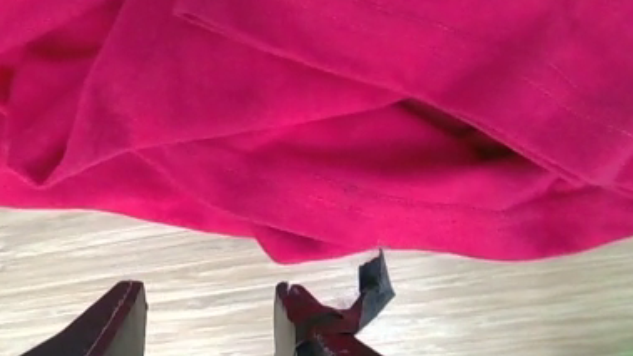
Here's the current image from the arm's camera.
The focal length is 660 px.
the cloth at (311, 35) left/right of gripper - Right
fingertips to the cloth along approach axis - 7.5 cm
